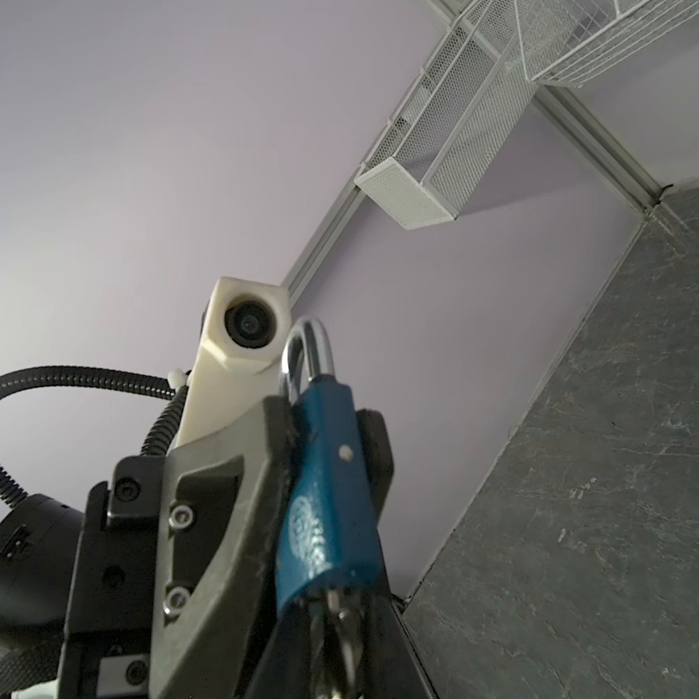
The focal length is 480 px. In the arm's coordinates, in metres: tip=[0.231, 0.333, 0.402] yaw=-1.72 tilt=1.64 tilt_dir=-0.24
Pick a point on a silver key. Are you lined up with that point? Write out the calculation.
Silver key: at (338, 644)
Going straight down, the gripper lands at: (329, 626)
Error right in the picture: about 0.005 m
Error up in the picture: about -0.009 m
Picture right, in the arm's axes = (cos(yaw), sin(yaw)) = (cos(-1.72), sin(-1.72)) = (-0.149, -0.989)
Picture up, in the arm's axes = (-sin(yaw), cos(yaw)) = (0.989, -0.149)
Move = error right * picture right + error up * picture up = 0.005 * (-0.149, -0.989) + (-0.009) * (0.989, -0.149) = (-0.010, -0.004) m
Target = tip + move = (0.231, 0.333) + (-0.010, -0.004) = (0.221, 0.329) m
Distance to move = sqrt((-0.010)^2 + (-0.004)^2) = 0.011 m
Lined up (within 0.02 m)? 0.011 < 0.02, so yes
